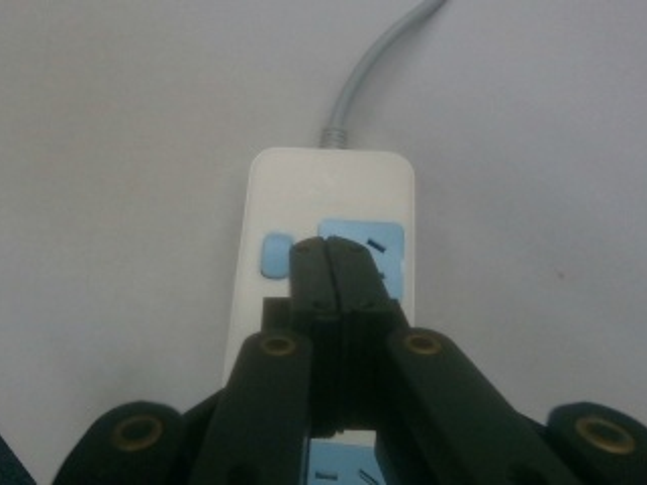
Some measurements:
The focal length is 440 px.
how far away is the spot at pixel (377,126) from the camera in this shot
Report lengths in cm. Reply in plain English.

It's 23cm away.

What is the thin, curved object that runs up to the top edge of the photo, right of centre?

a grey cable

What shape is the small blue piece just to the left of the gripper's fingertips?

rounded rectangle

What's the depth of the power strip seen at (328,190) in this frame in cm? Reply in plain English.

Maybe 19cm.

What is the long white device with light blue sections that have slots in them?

a power strip

